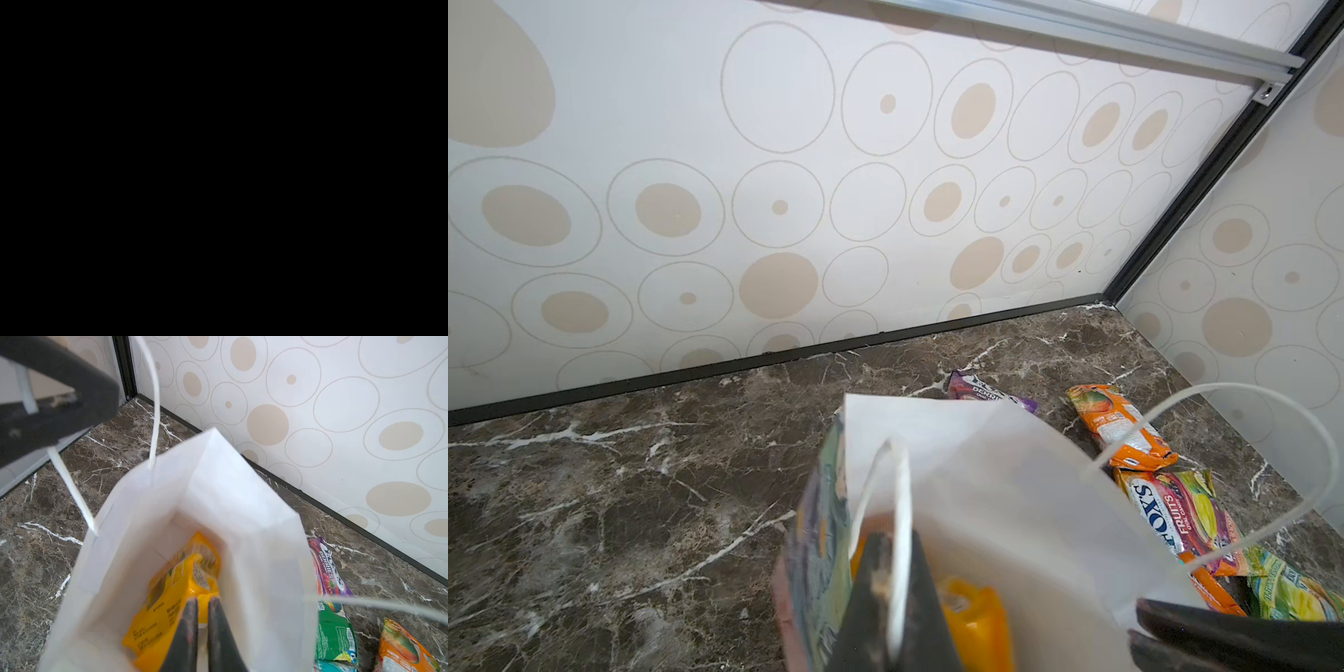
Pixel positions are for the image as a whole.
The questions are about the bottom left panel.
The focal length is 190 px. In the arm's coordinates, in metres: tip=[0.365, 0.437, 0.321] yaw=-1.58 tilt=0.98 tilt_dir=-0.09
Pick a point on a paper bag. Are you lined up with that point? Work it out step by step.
Paper bag: pixel (240, 496)
Where the gripper would land if it went straight down: (182, 612)
Error right in the picture ~ 0.051 m
Error up in the picture ~ 0.101 m
Picture right, in the arm's axes = (cos(yaw), sin(yaw)) = (cos(-1.58), sin(-1.58)) = (-0.009, -1.000)
Picture up, in the arm's axes = (-sin(yaw), cos(yaw)) = (1.000, -0.009)
Move = error right * picture right + error up * picture up = 0.051 * (-0.009, -1.000) + 0.101 * (1.000, -0.009) = (0.101, -0.052) m
New position = tip + move = (0.365, 0.437) + (0.101, -0.052) = (0.466, 0.385) m
Distance to move = sqrt(0.101**2 + (-0.052)**2) = 0.114 m
Lined up (within 0.02 m)? 0.114 >= 0.02, so no
